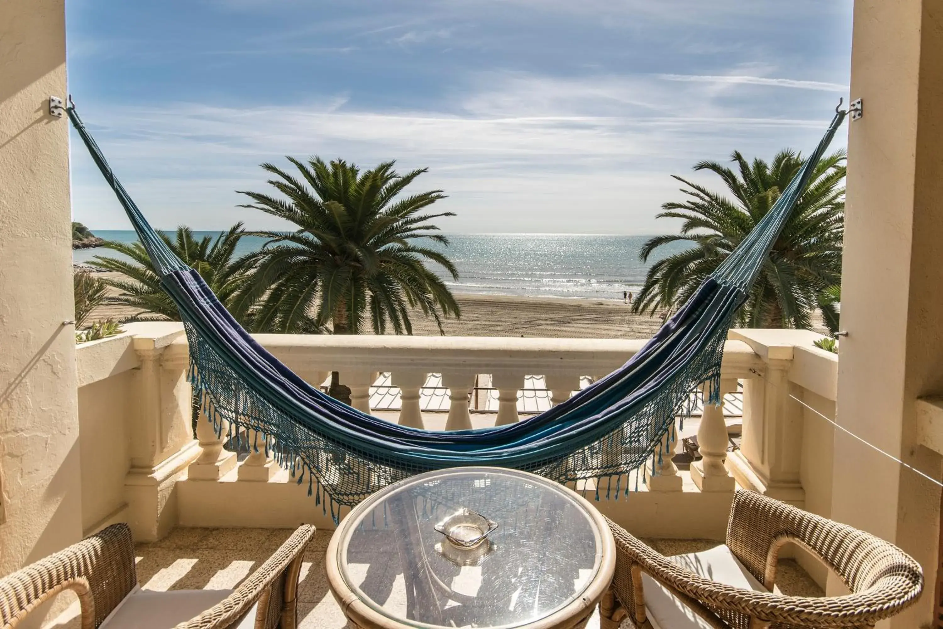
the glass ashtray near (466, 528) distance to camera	1.6m.
